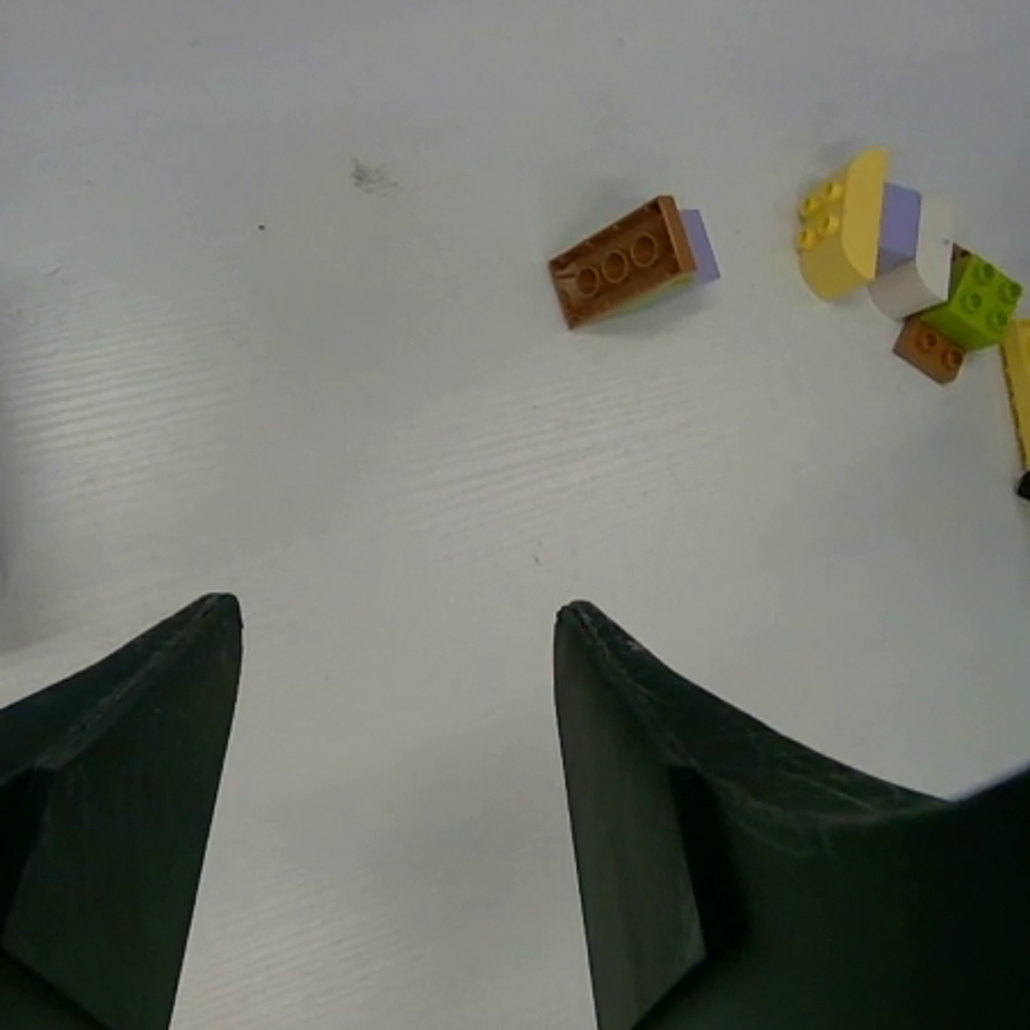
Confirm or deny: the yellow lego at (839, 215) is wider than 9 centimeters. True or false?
False.
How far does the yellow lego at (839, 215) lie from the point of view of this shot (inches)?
Roughly 15.5 inches from the viewpoint.
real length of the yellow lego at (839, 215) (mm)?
around 59 millimeters
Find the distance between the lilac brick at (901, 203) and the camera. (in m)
Close to 0.398 meters.
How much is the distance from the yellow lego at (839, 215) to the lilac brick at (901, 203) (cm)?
roughly 3.1 centimeters
